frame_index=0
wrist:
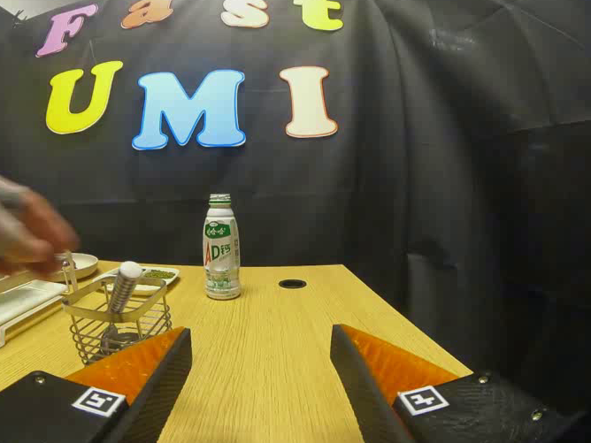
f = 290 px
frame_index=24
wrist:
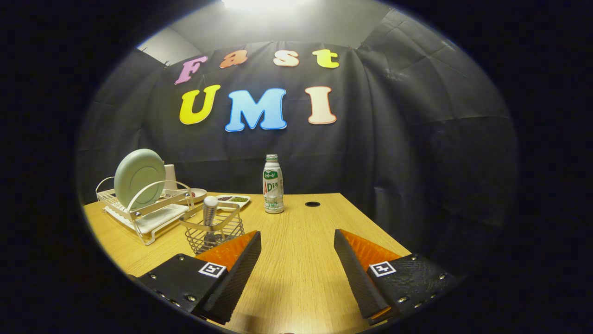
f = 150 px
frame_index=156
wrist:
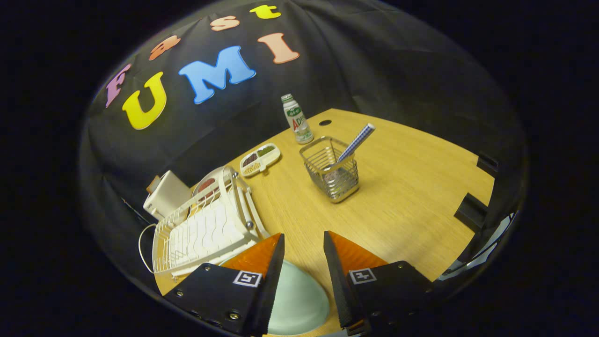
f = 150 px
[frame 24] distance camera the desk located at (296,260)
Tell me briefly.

Maybe 8.5 inches.

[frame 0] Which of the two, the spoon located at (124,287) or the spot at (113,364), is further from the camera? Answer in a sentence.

The spoon located at (124,287) is further away.

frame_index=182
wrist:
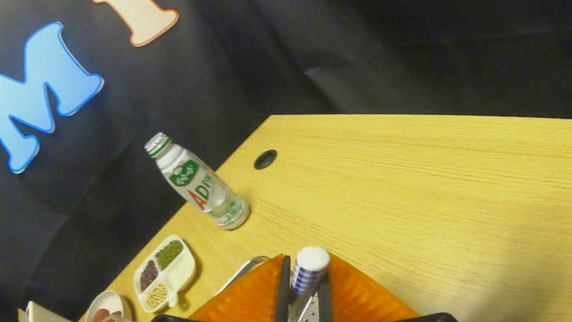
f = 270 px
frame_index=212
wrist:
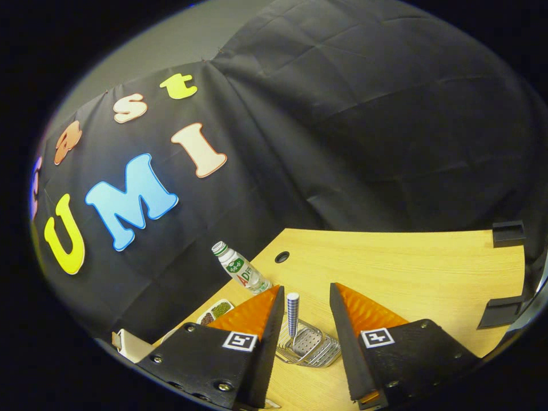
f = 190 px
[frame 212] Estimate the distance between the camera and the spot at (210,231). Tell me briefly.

Estimated at 29.5 inches.

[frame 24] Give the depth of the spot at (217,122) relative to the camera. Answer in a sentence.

The depth is 29.3 inches.

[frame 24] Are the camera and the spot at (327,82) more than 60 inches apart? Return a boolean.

false

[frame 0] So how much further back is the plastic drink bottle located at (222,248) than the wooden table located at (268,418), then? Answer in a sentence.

That's about 11.3 inches.

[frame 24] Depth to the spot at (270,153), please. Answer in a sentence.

It's roughly 31.4 inches from the lens.

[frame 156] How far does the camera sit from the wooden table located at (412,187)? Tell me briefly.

Somewhere near 9.6 inches.

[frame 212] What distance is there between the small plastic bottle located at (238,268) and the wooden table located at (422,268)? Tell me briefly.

Somewhere around 15.5 inches.

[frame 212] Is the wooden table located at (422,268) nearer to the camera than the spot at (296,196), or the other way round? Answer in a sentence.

The wooden table located at (422,268) is the nearer one.

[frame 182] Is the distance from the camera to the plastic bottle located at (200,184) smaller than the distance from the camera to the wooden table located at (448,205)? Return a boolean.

false

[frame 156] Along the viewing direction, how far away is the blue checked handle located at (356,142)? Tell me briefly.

Roughly 7.9 inches.

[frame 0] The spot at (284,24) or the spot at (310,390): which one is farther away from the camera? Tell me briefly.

The spot at (284,24), I'd say.

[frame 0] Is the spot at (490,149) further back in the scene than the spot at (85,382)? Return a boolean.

true

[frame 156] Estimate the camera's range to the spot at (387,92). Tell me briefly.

24.9 inches, roughly.

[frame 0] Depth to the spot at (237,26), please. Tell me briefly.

30.9 inches or so.

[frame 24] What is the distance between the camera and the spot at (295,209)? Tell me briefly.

About 19.6 inches.

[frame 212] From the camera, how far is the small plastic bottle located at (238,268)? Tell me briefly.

Depth: 16.0 inches.

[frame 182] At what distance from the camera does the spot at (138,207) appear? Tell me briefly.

Estimated at 25.0 inches.

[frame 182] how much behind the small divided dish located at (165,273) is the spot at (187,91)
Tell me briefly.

11.9 inches more distance.

